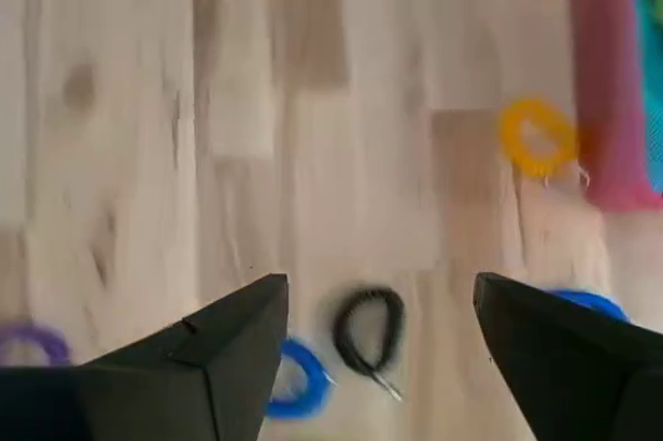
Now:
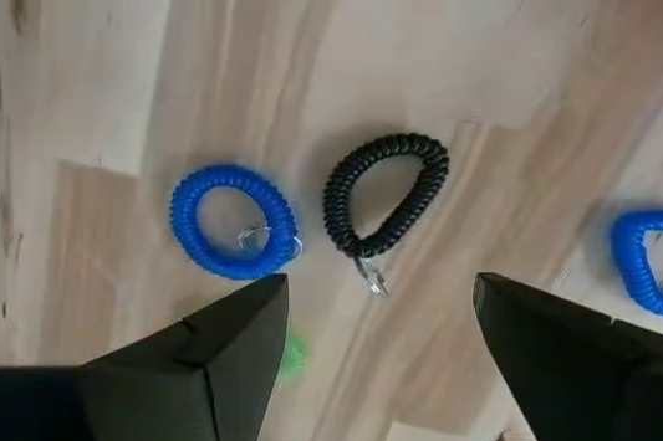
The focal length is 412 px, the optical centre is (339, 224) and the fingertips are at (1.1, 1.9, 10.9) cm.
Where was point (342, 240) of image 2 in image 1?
[358, 368]
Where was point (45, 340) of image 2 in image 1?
out of view
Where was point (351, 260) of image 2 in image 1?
[370, 378]
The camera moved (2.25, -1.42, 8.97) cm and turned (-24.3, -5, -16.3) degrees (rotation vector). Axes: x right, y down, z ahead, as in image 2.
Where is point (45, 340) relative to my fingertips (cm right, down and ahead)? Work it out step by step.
Same point in image 1: out of view, so can't triangulate
Depth by eye: about 18.5 cm
Right of the camera: about -13.4 cm
Down from the camera: about 5.3 cm
Offset = (right, down, depth) - fingertips = (-13.4, 5.3, 18.5) - (1.1, 1.9, 10.9) = (-14.5, 3.4, 7.6) cm
Between the fingers? no
